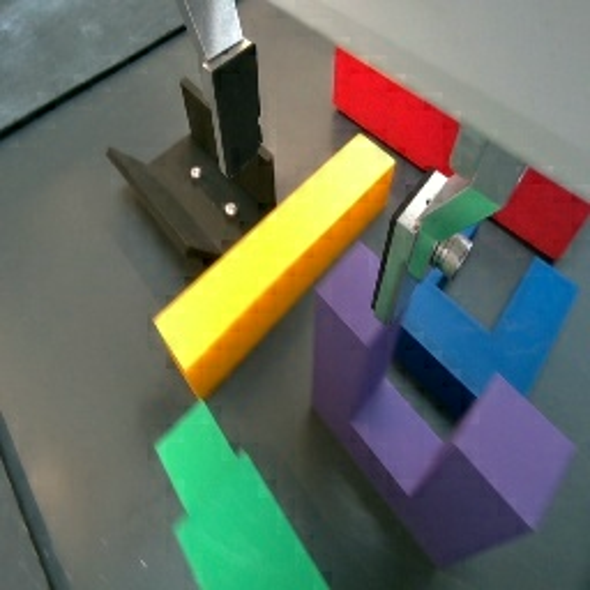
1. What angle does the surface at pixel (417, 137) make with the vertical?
About 0°
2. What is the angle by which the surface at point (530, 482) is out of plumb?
About 88°
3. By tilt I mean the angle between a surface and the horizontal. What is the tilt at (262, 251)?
About 0°
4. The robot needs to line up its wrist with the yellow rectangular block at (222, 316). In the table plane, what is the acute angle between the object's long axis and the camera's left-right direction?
About 43°
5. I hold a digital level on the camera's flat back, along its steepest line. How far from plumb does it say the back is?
About 55°
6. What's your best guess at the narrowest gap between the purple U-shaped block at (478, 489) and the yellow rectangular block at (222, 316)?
About 51mm
